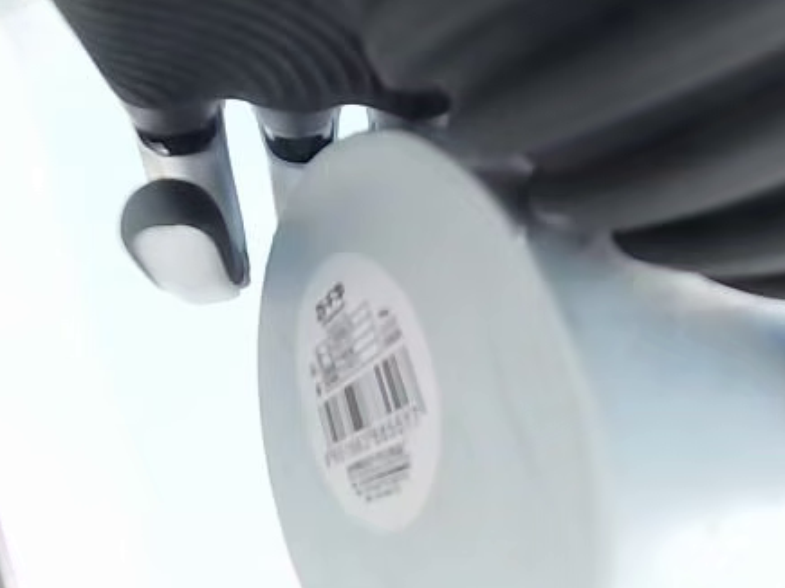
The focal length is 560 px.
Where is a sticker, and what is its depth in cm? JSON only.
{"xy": [363, 356], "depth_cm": 9.9}
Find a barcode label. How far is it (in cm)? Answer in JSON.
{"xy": [379, 392], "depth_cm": 9.5}
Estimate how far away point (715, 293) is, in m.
0.074
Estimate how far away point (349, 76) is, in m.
0.084
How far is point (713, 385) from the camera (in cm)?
7.1
